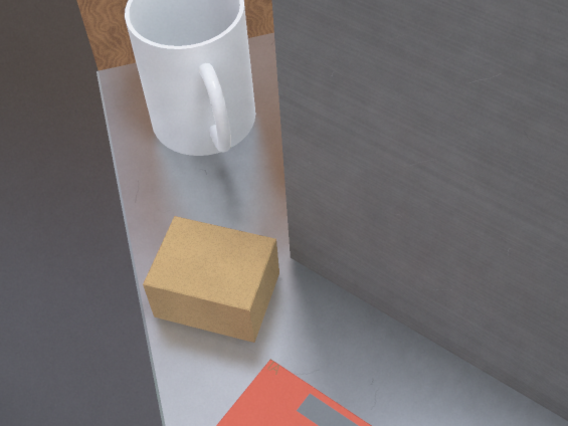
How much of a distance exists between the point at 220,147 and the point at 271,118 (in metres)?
0.086

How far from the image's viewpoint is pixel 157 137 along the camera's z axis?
68.1cm

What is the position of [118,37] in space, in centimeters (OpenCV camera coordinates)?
(-18.0, -19.0, 91.0)

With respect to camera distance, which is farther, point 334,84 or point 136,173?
point 136,173

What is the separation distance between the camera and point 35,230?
5.929 ft

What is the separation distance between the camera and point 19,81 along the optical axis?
2082 millimetres

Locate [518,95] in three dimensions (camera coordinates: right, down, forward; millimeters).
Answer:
(100, -50, 363)

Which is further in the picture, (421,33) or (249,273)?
(249,273)

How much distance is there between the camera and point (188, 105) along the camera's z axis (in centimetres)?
62.3

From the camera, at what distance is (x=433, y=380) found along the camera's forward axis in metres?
0.546

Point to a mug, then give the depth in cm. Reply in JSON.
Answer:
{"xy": [193, 65], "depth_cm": 59.1}

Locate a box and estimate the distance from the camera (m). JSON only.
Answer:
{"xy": [291, 424], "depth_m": 0.499}

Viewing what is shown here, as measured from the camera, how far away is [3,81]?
208.5 cm

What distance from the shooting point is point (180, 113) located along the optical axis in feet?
2.067

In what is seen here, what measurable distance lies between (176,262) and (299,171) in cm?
10.7

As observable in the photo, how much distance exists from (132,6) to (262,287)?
0.229 m

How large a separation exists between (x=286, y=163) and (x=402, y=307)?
126 millimetres

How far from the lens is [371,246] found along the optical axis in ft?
1.724
